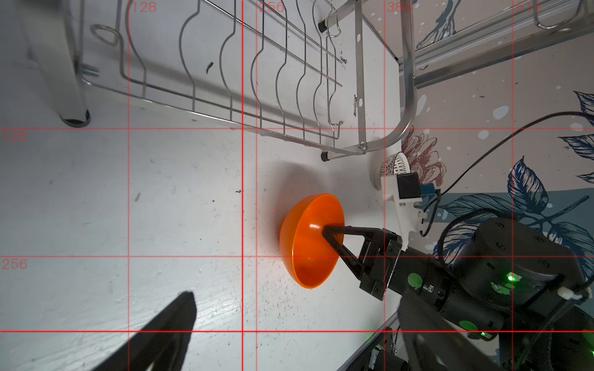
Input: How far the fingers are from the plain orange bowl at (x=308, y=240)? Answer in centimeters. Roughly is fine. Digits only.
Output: 23
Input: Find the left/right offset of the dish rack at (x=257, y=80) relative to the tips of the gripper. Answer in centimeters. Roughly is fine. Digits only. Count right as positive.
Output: -5
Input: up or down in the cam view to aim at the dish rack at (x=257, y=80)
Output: up
